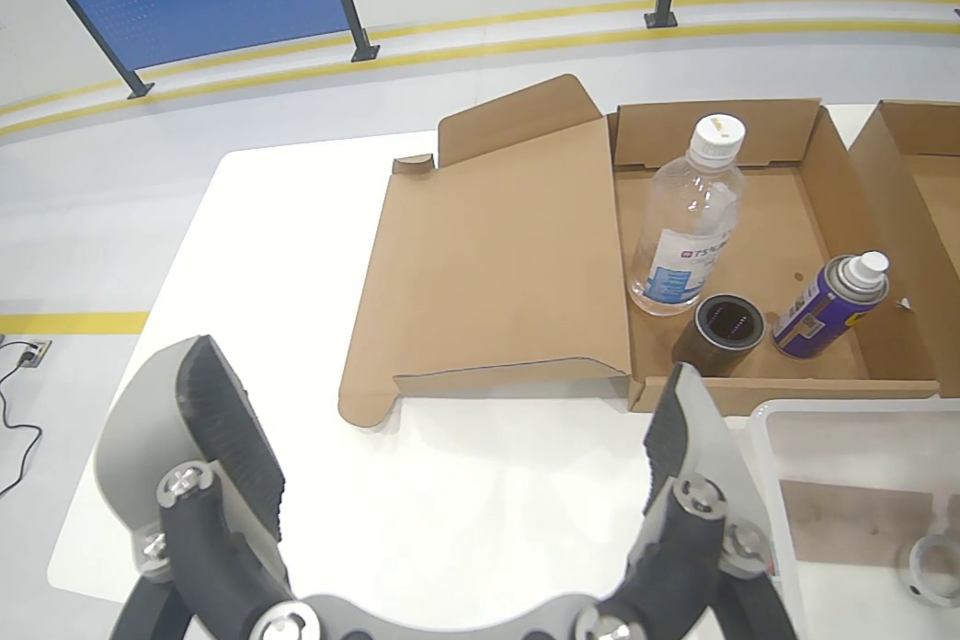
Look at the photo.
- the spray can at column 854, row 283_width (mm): 44
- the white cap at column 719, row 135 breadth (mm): 29
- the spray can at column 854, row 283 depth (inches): 11.6
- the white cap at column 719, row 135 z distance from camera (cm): 27.1
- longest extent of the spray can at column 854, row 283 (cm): 11.0
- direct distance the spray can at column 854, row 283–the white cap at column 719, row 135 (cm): 14.6
